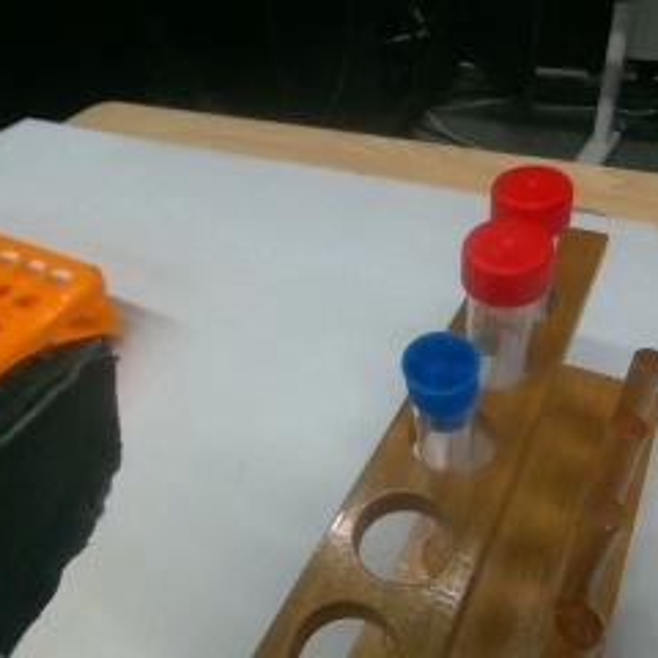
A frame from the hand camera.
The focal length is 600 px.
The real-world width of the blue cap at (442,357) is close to 0.6 inches.
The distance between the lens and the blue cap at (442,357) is 5.0 inches.
